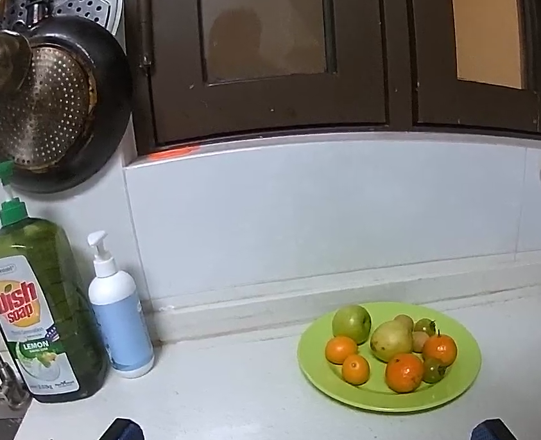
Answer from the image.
Question: How far is the dish soap bottle at x=38, y=304 from me, looking through this camera?
A) 15 inches B) 33 inches
Answer: A

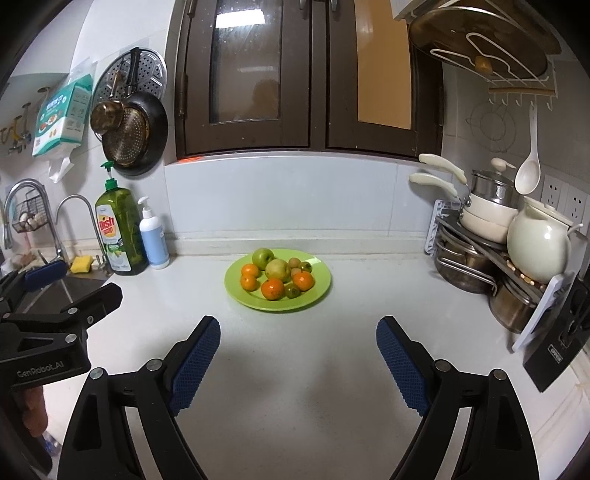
Question: How far is the yellow-green pear at x=277, y=269 from me, looking through this camera?
A) 18 inches B) 9 inches C) 36 inches
Answer: A

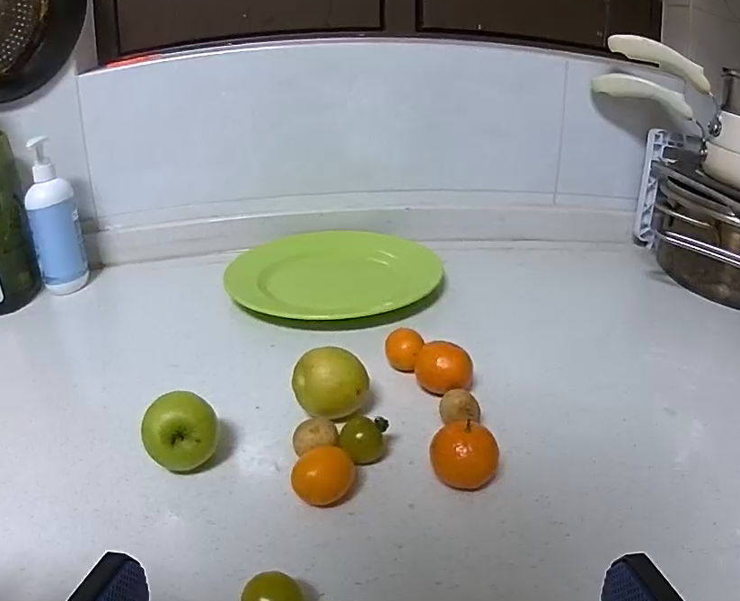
Question: How far is the shiny green apple at x=180, y=430 from me, looking through this camera?
A) 4 inches B) 12 inches C) 9 inches D) 6 inches
Answer: B

